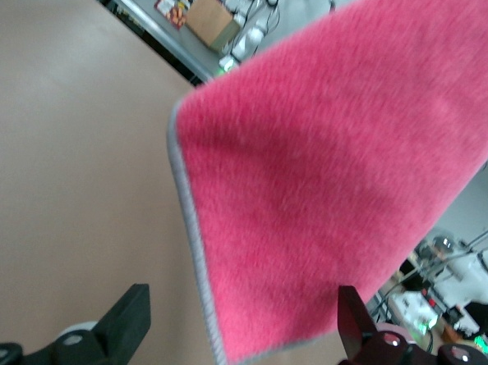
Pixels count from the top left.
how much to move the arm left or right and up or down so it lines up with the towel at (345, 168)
4.4 cm right; 6.6 cm up

